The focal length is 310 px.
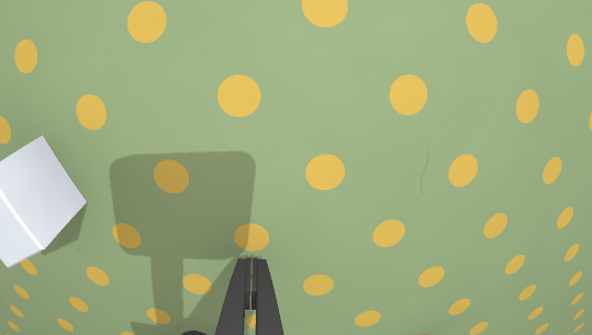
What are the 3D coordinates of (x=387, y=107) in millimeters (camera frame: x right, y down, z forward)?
(33, -22, 106)

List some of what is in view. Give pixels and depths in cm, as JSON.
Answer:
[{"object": "cube", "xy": [23, 202], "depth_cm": 8.2}]

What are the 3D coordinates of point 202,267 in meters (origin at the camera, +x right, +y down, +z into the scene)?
(-0.043, 0.047, 0.135)

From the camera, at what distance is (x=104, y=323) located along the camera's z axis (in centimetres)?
15.7

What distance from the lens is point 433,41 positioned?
3.80 inches

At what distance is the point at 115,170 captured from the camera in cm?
11.2

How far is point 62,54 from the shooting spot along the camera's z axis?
0.09m

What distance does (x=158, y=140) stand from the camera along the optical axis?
0.353 feet

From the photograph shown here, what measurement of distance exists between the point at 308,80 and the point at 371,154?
0.119 ft

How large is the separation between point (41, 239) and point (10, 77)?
2.94 inches

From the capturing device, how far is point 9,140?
0.333 ft

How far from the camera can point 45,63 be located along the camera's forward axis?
9.0cm

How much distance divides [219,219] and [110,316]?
0.12 m

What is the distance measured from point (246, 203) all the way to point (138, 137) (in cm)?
5.0

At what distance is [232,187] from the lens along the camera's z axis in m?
0.12
